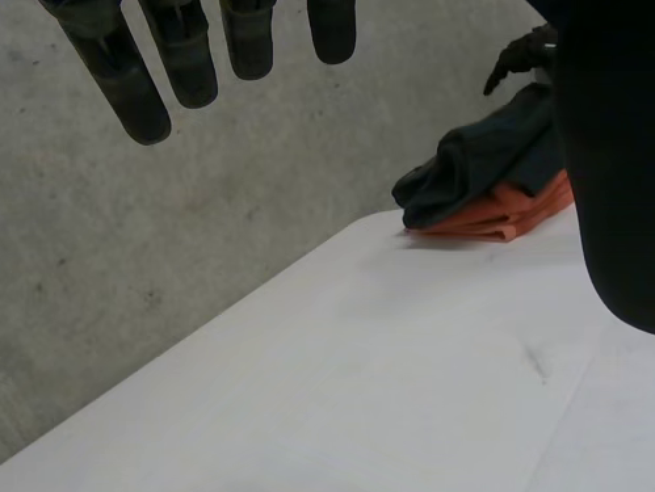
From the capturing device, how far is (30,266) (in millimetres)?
606

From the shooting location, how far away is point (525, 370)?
1.172 ft

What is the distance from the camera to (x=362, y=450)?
345 millimetres

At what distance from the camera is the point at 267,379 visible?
19.58 inches

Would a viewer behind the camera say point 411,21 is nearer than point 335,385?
No

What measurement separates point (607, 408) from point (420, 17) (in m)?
1.076

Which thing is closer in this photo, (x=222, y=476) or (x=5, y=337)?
(x=222, y=476)

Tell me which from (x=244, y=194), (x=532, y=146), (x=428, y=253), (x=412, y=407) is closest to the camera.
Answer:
(x=412, y=407)

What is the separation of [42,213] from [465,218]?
50.4 centimetres

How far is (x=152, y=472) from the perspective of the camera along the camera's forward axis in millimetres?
420

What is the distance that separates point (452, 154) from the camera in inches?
23.34

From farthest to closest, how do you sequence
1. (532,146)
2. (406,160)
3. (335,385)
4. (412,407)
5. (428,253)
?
(406,160)
(428,253)
(532,146)
(335,385)
(412,407)

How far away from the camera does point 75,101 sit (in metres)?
0.653

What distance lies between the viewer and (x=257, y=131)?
841 mm

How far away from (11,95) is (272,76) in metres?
0.394

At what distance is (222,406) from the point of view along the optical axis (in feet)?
1.578

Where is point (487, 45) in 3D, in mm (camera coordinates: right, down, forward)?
(434, -543, 1381)

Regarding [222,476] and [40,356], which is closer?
[222,476]

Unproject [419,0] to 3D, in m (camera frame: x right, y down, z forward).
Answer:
(0.210, -0.560, 1.174)

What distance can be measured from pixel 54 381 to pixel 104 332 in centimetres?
7.7

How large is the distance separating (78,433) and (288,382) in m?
0.258

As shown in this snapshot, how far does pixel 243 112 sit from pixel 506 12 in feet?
3.371

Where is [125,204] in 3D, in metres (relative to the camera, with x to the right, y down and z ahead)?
(-0.264, -0.055, 0.686)
